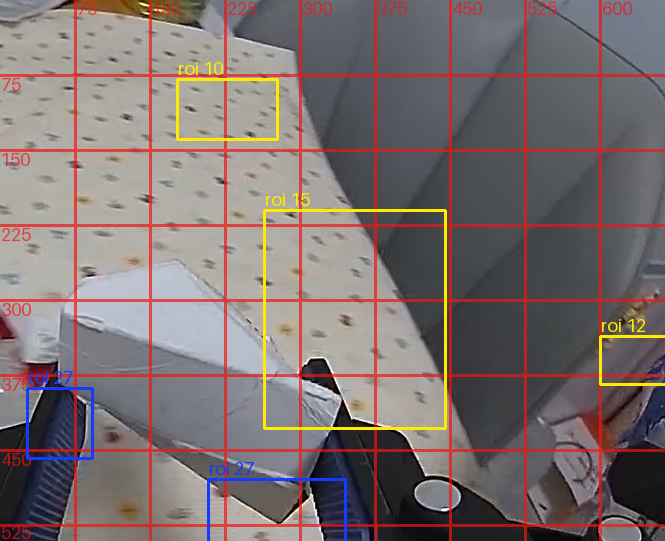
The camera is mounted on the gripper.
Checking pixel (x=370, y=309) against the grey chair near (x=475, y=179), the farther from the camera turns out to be the grey chair near (x=475, y=179).
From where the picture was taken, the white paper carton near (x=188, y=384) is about 10.6 centimeters away.
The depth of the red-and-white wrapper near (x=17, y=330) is 22.2 centimeters.
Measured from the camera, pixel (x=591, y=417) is 146.1 centimeters away.
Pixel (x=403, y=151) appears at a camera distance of 64.6 centimeters.
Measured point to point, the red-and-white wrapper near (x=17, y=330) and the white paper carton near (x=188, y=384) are 15.0 centimeters apart.
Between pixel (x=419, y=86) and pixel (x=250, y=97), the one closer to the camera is pixel (x=250, y=97).
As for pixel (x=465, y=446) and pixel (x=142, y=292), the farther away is pixel (x=465, y=446).
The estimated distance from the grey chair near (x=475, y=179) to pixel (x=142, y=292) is 54.0 centimeters.
